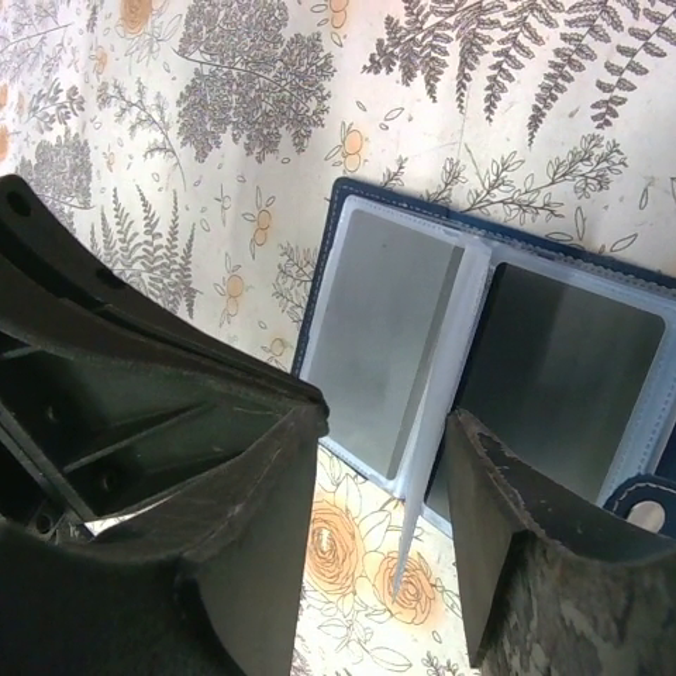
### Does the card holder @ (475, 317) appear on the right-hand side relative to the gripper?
Yes.

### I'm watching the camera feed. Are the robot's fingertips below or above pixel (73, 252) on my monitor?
In the frame, the robot's fingertips are below pixel (73, 252).

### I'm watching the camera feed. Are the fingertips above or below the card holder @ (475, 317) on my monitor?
The fingertips appear below the card holder @ (475, 317) in the photo.

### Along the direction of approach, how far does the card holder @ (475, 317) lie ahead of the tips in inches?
About 1.9 inches along the axis.

